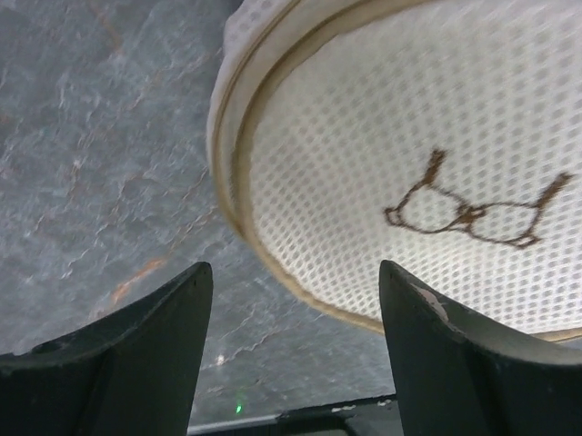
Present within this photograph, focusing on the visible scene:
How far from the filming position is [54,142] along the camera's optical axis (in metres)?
0.174

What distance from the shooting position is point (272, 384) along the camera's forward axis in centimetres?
27.9

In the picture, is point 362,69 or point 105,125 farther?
point 105,125

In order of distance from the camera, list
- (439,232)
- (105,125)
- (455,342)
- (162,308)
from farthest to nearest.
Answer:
(105,125), (439,232), (162,308), (455,342)

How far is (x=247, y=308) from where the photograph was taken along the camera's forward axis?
231 millimetres

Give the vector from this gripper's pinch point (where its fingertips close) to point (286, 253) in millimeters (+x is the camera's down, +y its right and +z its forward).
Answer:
(-4, -3, 11)

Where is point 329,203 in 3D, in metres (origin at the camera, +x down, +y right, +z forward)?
(-0.005, 0.014, 0.139)

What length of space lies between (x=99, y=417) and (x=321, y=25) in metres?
0.095

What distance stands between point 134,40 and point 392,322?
135mm

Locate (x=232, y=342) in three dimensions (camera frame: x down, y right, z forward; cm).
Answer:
(8.0, -3.8, 25.3)

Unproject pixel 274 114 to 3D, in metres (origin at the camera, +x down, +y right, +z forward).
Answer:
(-0.030, -0.005, 0.115)

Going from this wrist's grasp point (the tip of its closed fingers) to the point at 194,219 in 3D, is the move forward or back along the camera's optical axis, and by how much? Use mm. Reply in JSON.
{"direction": "forward", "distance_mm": 45}

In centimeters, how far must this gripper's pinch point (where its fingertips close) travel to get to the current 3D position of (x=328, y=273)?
2.3

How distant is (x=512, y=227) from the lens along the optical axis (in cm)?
13.2

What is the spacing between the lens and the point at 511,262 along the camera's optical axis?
14.4cm

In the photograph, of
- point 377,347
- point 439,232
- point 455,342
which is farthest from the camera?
point 377,347

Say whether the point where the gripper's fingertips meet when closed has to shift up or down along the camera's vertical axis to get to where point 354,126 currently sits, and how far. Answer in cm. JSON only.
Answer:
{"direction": "up", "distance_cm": 4.6}

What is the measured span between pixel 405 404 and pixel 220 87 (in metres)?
0.106

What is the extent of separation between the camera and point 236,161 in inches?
5.01

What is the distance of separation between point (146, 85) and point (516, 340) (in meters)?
0.149

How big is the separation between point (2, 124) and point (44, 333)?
157mm

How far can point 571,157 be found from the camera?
0.108 metres

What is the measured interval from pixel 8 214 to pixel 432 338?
0.700ft

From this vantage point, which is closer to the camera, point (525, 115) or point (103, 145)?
point (525, 115)

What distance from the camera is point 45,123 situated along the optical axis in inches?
6.67

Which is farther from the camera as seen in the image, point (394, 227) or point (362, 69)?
point (394, 227)

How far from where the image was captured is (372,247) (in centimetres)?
15.1
